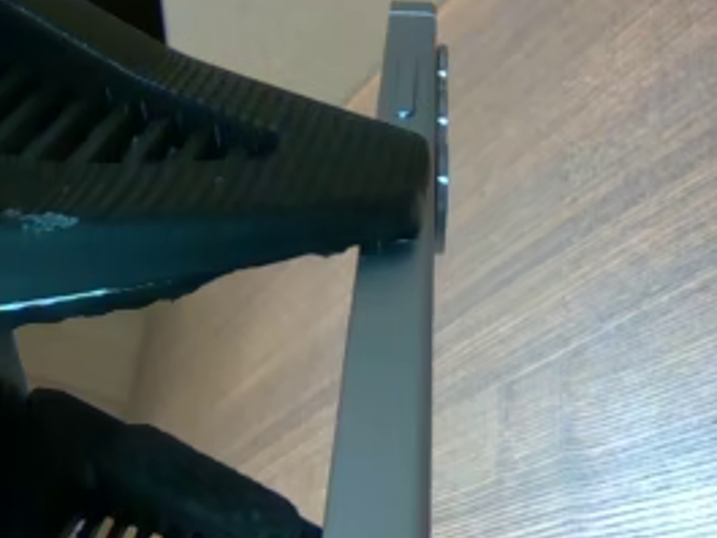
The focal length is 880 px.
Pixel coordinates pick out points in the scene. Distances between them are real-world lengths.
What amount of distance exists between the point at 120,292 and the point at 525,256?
31.2 centimetres

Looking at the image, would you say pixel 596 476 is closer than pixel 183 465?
No

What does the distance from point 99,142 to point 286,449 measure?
0.452 meters

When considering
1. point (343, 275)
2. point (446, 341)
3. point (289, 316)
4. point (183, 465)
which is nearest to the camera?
point (183, 465)

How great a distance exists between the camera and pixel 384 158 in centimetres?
9.0

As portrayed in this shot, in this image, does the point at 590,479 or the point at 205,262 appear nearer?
the point at 205,262

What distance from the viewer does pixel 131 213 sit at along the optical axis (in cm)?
7.9

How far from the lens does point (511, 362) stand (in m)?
0.362

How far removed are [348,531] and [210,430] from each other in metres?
0.607

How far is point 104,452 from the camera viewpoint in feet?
0.493

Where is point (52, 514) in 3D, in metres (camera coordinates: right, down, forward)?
(-0.050, 0.040, 0.143)

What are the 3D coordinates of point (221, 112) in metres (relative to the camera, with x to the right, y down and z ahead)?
(-0.014, -0.016, 0.091)

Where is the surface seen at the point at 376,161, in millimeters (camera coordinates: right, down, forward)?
(2, -11, 89)

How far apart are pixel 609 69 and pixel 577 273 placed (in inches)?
3.69

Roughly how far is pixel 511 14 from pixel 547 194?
135 millimetres

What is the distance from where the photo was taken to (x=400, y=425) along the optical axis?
0.073 meters

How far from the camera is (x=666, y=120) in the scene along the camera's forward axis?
32.9 centimetres

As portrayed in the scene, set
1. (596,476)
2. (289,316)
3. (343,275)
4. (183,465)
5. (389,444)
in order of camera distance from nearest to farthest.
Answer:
(389,444)
(183,465)
(596,476)
(343,275)
(289,316)

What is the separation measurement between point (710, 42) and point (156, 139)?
0.939ft

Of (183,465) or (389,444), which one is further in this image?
(183,465)

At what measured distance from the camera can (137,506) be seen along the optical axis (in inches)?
5.69

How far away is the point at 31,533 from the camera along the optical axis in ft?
0.457

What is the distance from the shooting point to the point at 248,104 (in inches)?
3.63
